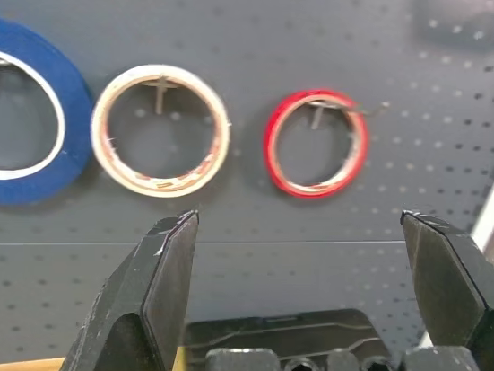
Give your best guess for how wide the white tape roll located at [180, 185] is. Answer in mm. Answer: ~90 millimeters
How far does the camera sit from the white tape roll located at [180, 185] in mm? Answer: ~265 millimeters
